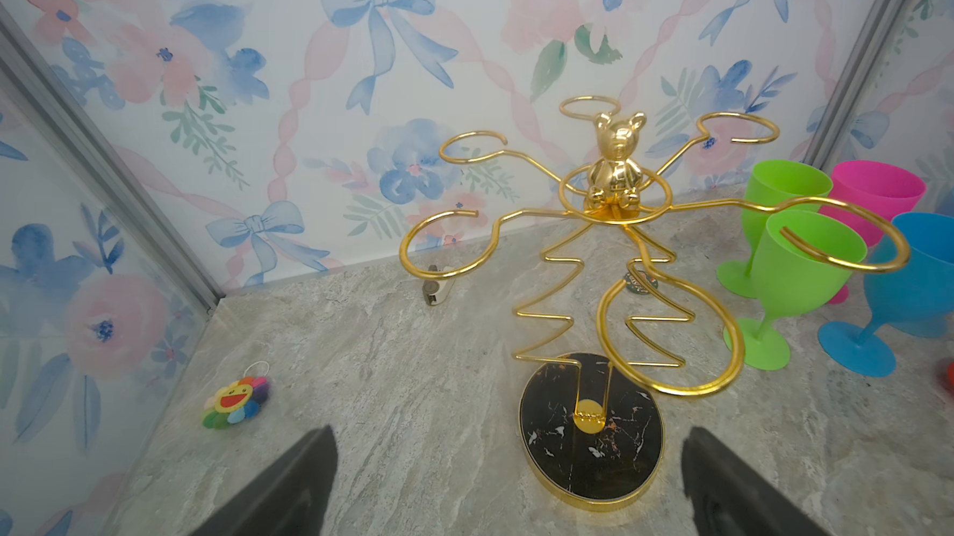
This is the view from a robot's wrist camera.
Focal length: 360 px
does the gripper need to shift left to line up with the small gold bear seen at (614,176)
Nope.
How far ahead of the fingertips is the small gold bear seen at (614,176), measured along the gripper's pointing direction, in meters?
0.142 meters or so.
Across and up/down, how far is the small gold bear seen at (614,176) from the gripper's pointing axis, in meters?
Shift 0.065 meters to the right and 0.024 meters up.
